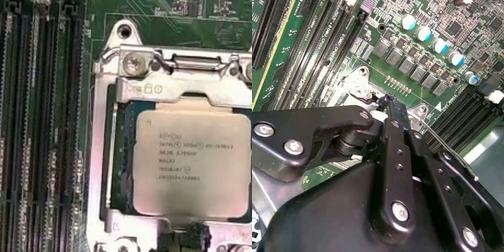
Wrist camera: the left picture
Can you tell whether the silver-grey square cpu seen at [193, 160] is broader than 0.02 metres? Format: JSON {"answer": true}
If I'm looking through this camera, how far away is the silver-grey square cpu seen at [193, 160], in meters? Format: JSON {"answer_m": 0.162}
